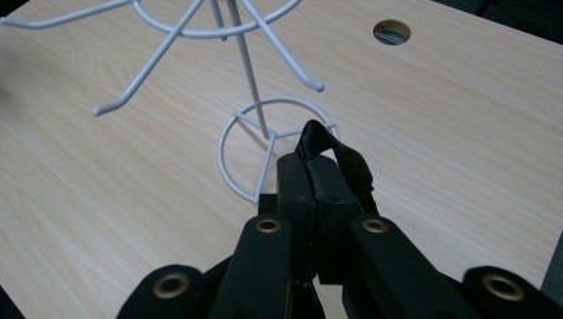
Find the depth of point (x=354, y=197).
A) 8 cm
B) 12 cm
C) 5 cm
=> A
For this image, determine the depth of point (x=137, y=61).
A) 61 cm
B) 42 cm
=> B
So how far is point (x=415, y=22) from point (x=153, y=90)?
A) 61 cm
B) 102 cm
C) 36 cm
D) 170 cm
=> C
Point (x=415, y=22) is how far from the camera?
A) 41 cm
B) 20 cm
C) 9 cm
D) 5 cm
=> A
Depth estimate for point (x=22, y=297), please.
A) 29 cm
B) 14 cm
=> A
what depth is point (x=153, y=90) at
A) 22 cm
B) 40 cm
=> B
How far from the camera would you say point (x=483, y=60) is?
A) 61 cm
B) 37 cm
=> B
